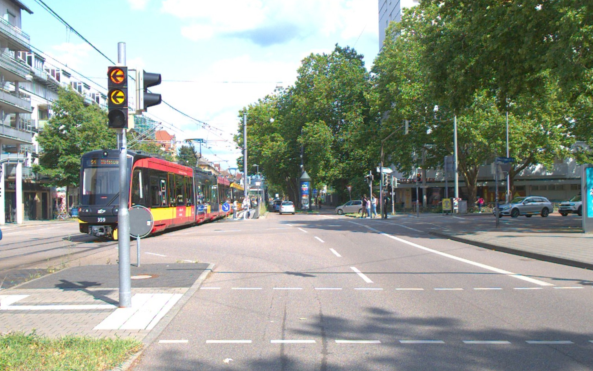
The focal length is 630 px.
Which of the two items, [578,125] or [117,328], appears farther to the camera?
[578,125]

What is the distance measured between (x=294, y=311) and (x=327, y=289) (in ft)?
7.19

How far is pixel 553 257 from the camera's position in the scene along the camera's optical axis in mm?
16089

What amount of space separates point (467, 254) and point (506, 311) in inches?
380

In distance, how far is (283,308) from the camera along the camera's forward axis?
869cm

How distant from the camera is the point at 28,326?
7.50 meters

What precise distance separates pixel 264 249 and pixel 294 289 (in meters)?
9.60

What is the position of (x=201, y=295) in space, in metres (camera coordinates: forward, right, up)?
(9.95, -1.49, -1.64)

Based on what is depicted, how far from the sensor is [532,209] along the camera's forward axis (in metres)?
45.9

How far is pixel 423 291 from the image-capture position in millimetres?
10558

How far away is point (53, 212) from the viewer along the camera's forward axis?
75.9 metres

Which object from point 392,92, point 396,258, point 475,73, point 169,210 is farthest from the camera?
point 392,92

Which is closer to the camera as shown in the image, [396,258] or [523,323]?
[523,323]

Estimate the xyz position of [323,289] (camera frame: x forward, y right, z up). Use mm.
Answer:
(10477, 445, -1639)

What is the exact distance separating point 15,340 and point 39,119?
2872 inches

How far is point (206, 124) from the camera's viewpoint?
49.2m

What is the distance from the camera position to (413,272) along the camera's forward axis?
1333 centimetres

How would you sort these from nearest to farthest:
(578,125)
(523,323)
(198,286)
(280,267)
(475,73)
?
(523,323) < (198,286) < (280,267) < (475,73) < (578,125)

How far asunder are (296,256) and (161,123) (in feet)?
111

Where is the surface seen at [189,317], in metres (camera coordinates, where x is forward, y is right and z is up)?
(8.10, -1.38, -1.61)

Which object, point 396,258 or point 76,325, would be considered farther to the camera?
point 396,258

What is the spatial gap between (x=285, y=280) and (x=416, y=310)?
3678mm

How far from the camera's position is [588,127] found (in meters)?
67.2
